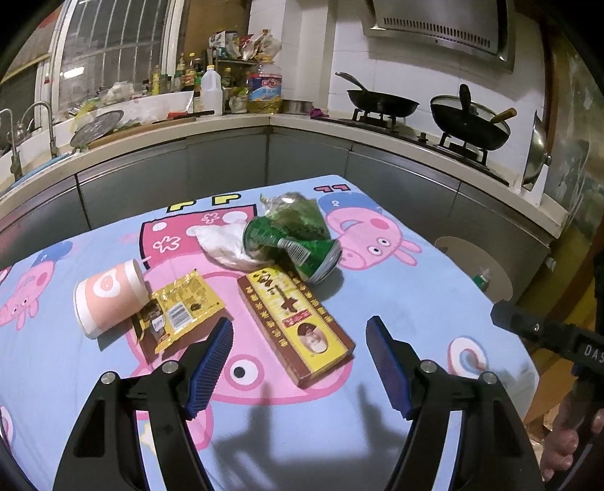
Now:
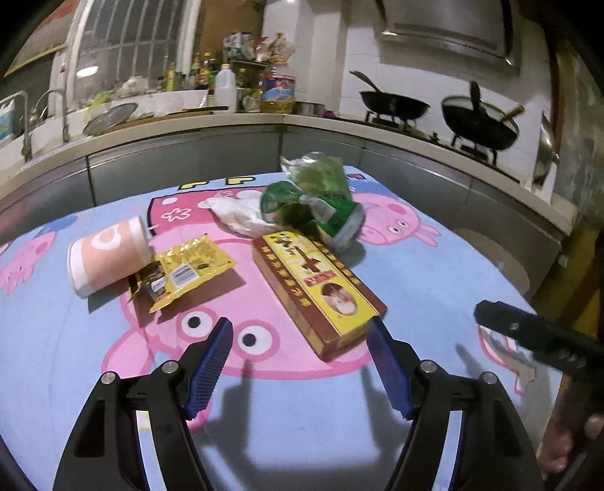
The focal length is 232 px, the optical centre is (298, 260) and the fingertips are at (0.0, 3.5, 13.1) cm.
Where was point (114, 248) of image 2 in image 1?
[115, 295]
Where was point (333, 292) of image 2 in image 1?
[307, 332]
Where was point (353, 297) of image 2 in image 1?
[325, 335]
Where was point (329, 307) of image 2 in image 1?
[303, 347]
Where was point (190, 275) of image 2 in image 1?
[185, 317]
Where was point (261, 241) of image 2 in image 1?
[245, 280]
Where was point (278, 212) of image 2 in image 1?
[259, 251]
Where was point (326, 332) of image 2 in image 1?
[300, 370]
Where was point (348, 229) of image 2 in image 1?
[325, 266]
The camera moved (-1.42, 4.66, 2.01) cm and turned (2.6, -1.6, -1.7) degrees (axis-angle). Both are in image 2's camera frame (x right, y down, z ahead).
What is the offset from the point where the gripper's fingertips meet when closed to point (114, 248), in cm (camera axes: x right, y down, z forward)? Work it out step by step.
Same point in image 1: (115, 295)
Lens distortion: too large to triangulate
Depth: about 15.4 cm
Right of the camera: about -15.9 cm
Down from the camera: about -1.0 cm
Offset = (right, down, depth) - fingertips = (-15.9, -1.0, 15.4) - (0.0, 3.5, 13.1) = (-15.9, -4.5, 2.3) cm
Between the fingers? no
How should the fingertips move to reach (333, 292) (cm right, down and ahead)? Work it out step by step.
Same point in image 1: (307, 332)
Lens distortion: small
Corrected for the turn = (307, 332) rotated by (-2.6, 1.6, 1.7) degrees = (311, 344)
Parallax in y = 344 - 292 = 52 px
Pixels from centre = 344 - 260 = 84 px
Depth = (focal length * move down - pixels from centre * move ahead) / parallax = (232 * 4.66 - 84 * 2.01) / 52 = (1081.12 - 168.84) / 52 = 912.28 / 52 = 17.5 cm
Right of the camera = (x - centre x) * depth / focal length = (333 - 298) * 17.5 / 232 = 2.6 cm
Down from the camera = (y - centre y) * depth / focal length = (292 - 260) * 17.5 / 232 = 2.4 cm
Offset = (right, down, depth) - fingertips = (2.6, 2.4, 17.5) - (0.0, 3.5, 13.1) = (2.6, -1.1, 4.4) cm
Between the fingers? no
